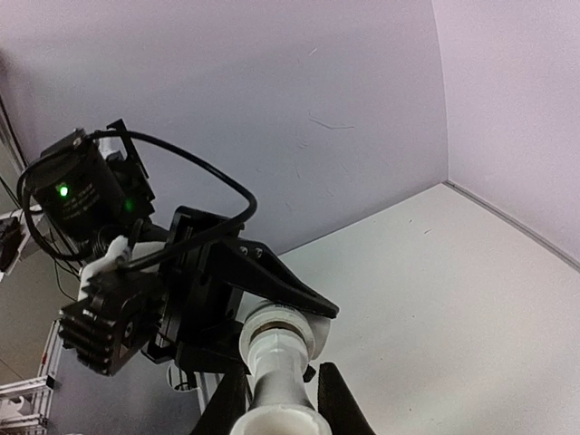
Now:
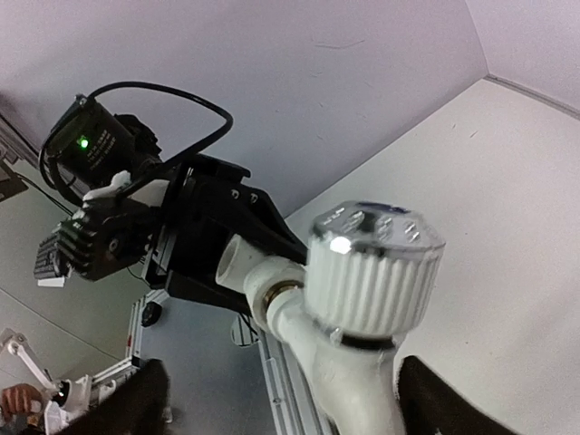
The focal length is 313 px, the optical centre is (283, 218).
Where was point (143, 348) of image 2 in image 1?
[60, 370]
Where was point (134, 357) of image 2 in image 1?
[49, 377]
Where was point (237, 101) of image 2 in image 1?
[225, 149]
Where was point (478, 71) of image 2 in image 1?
[439, 175]
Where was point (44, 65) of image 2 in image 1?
[55, 43]
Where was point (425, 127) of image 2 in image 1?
[383, 216]
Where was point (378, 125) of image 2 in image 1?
[341, 206]
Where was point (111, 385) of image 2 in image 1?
[18, 401]
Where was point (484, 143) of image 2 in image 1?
[436, 240]
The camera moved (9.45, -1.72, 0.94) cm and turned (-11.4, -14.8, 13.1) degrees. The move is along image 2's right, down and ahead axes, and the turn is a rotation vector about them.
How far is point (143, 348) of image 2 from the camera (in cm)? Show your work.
Match in image 1: (60, 370)
Lens distortion: too large to triangulate
Depth: about 79.5 cm
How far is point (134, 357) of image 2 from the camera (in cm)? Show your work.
Match in image 1: (49, 377)
Lens distortion: too large to triangulate
Depth: about 76.1 cm
